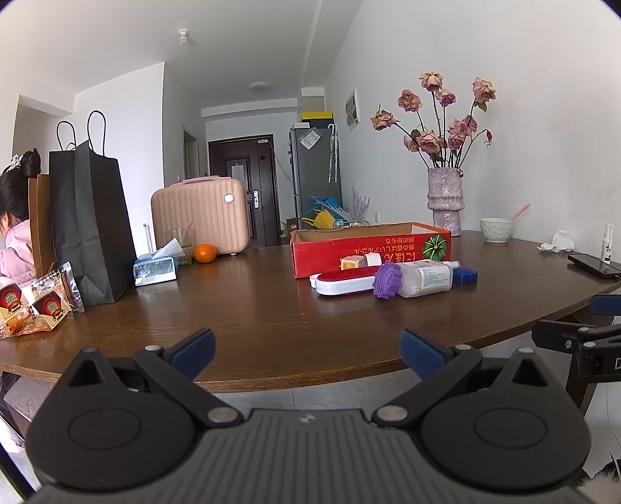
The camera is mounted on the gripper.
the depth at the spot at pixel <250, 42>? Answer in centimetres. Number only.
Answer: 243.0
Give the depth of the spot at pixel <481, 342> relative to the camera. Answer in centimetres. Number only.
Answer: 26.2
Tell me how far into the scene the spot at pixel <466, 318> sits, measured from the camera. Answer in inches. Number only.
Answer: 12.3
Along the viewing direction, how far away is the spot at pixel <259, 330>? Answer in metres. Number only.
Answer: 0.343
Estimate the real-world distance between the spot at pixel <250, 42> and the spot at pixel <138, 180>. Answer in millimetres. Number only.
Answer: 1926
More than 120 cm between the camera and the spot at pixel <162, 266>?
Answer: No
